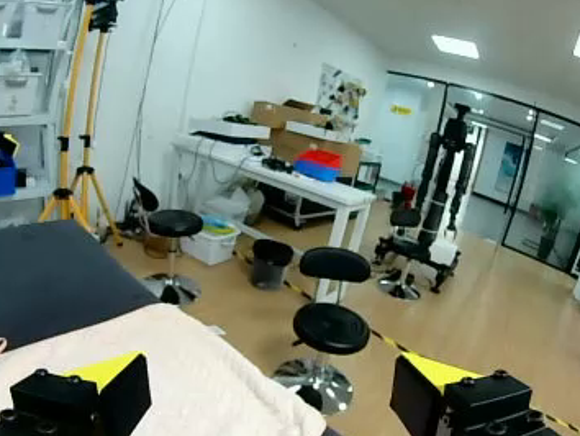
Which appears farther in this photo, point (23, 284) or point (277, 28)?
point (277, 28)

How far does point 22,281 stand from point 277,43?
119.93 inches

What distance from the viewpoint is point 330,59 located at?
3.583m

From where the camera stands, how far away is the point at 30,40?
141.3 cm

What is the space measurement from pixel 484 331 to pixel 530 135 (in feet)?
9.143

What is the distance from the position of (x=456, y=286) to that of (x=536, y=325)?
79.7cm

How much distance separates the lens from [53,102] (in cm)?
163.9

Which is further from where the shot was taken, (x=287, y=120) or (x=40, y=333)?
(x=287, y=120)

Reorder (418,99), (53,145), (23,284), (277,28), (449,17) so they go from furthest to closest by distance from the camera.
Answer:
(418,99), (277,28), (449,17), (53,145), (23,284)

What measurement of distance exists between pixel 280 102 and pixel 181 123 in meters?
1.099

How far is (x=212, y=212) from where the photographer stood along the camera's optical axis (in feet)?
8.707

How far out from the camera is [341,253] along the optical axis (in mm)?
1358

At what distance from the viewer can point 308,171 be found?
201.3 cm

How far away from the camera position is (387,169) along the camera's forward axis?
4752 millimetres

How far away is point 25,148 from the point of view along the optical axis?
64.07 inches

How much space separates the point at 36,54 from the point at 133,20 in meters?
0.716

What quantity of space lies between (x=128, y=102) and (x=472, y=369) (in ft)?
9.028

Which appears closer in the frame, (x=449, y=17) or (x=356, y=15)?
(x=449, y=17)

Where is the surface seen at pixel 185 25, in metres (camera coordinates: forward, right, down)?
(2.238, -0.762, -1.471)

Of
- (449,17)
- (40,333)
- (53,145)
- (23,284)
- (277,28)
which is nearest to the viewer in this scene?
(40,333)

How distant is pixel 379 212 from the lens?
4.105 meters

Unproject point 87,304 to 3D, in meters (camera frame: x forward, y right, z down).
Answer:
(0.508, -0.348, 0.143)

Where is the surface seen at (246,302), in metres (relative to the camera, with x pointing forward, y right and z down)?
(1.879, -0.242, 0.470)
